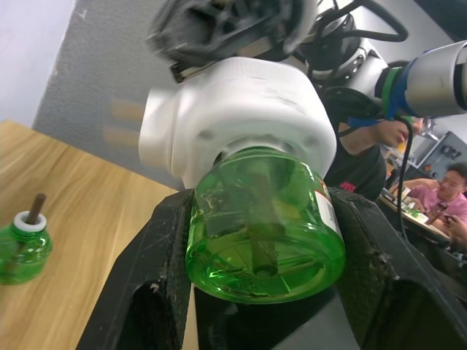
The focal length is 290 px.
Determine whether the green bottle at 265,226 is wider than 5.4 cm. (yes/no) no
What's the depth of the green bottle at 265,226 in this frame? 6.7 cm
